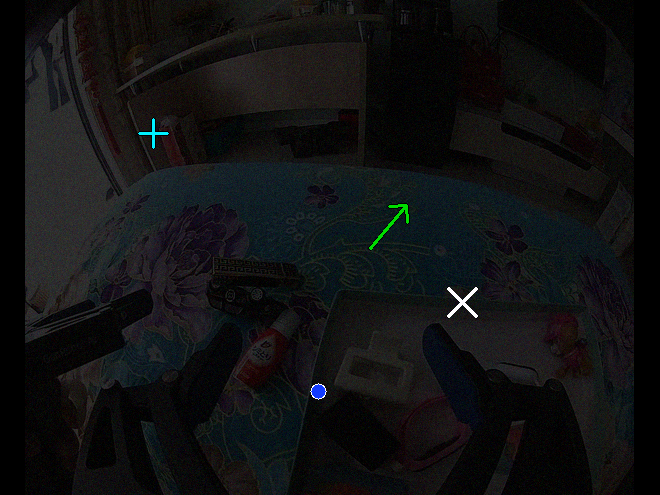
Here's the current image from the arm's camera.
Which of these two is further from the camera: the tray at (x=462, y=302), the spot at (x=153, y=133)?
the spot at (x=153, y=133)

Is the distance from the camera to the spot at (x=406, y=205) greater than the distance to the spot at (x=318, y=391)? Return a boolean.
true

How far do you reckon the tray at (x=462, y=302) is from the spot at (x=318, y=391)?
13.5 cm

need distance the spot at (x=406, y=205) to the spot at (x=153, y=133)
147.5 cm

